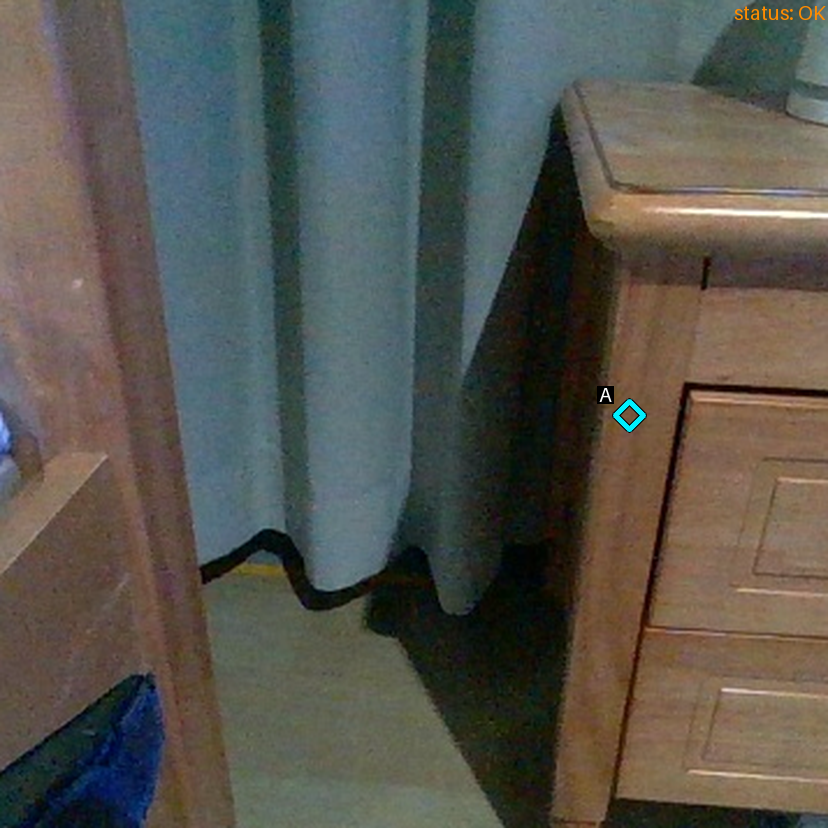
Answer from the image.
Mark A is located 36 centimeters from the end effector's fingertips.
